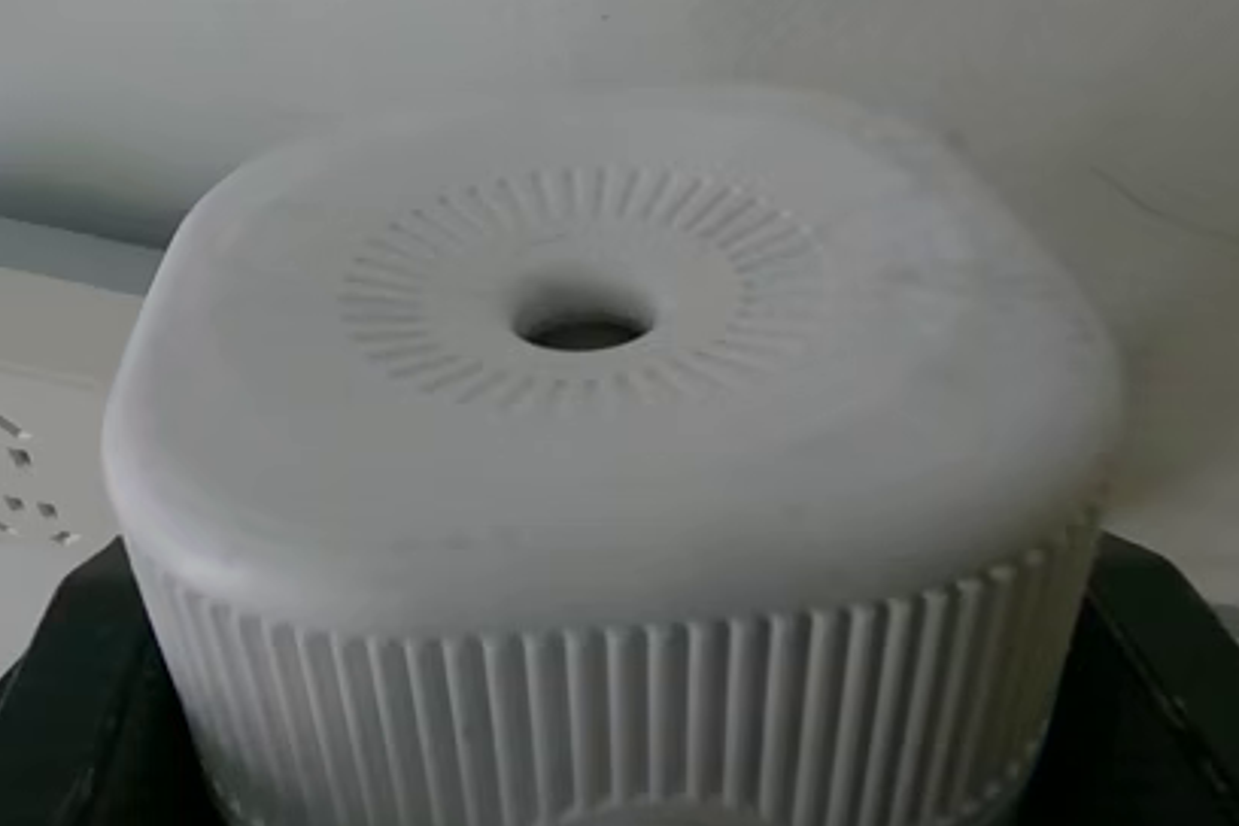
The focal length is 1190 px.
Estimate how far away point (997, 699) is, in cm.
6.5
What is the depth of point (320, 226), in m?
0.082
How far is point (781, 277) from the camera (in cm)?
7.3
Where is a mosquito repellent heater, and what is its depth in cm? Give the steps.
Location: (608, 466)
Edges: (153, 614), (1093, 523)
Span in the image = √((1093 − 153)² + (614 − 523)²) = 944 px
Real span ≈ 5.1 cm
Distance from the camera = focal length × real span ÷ span in the image = 1190 × 5.1 ÷ 944 = 6.4 cm
